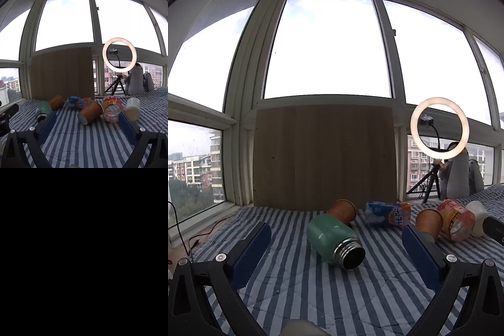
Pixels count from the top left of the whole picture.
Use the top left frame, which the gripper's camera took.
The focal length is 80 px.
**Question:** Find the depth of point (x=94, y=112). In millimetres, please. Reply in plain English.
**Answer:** Along the camera's viewing axis, point (x=94, y=112) is 278 millimetres out.

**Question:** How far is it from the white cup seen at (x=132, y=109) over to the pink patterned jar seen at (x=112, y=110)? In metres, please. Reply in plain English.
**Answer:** The 3D distance between the white cup seen at (x=132, y=109) and the pink patterned jar seen at (x=112, y=110) comes to 0.077 metres.

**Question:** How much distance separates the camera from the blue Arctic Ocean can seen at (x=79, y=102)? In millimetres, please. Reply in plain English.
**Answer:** From the viewpoint of this photo, the blue Arctic Ocean can seen at (x=79, y=102) is 390 millimetres away.

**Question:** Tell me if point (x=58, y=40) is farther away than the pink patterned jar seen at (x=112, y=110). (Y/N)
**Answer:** Y.

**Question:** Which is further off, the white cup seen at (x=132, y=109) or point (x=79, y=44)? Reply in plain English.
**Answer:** Between the white cup seen at (x=132, y=109) and point (x=79, y=44), the object deeper in the scene is point (x=79, y=44).

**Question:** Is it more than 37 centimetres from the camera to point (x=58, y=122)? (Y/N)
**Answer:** N.

